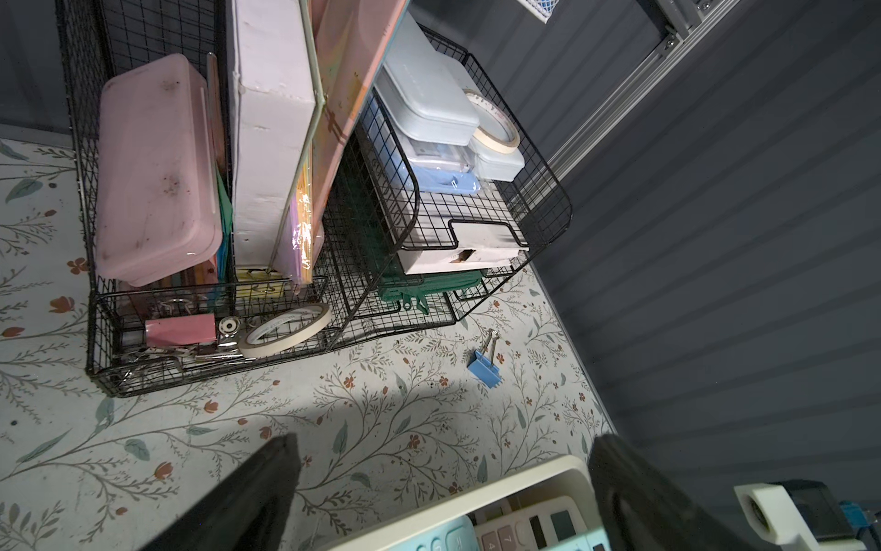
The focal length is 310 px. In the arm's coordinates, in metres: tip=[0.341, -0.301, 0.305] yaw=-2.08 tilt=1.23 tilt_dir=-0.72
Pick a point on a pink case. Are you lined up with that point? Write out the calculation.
Pink case: at (157, 222)
Going straight down, the gripper lands at: (286, 520)
Gap right in the image ≈ -0.162 m
Gap up in the image ≈ 0.159 m
Image right, in the arm's axes = (cos(yaw), sin(yaw)) = (cos(-2.08), sin(-2.08)) = (-0.487, -0.873)
Image up, in the arm's axes = (-sin(yaw), cos(yaw)) = (0.873, -0.487)
Move = gap right × image right + gap up × image up = -0.162 × (-0.487, -0.873) + 0.159 × (0.873, -0.487) = (0.218, 0.064) m
Goal = tip + move = (0.341, -0.301) + (0.218, 0.064) = (0.559, -0.237) m
Length of the move = √(0.218² + 0.064²) = 0.227 m
Lined up (within 0.02 m)? 0.227 ≥ 0.02, so no
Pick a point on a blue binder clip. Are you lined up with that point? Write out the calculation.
Blue binder clip: at (482, 366)
Going straight down, the gripper lands at: (286, 520)
Gap right in the image ≈ 0.224 m
Gap up in the image ≈ 0.182 m
Image right, in the arm's axes = (cos(yaw), sin(yaw)) = (cos(-2.08), sin(-2.08)) = (-0.487, -0.873)
Image up, in the arm's axes = (-sin(yaw), cos(yaw)) = (0.873, -0.487)
Move = gap right × image right + gap up × image up = 0.224 × (-0.487, -0.873) + 0.182 × (0.873, -0.487) = (0.050, -0.284) m
Goal = tip + move = (0.341, -0.301) + (0.050, -0.284) = (0.391, -0.585) m
Length of the move = √(0.050² + (-0.284)²) = 0.288 m
Lined up (within 0.02 m)? 0.288 ≥ 0.02, so no
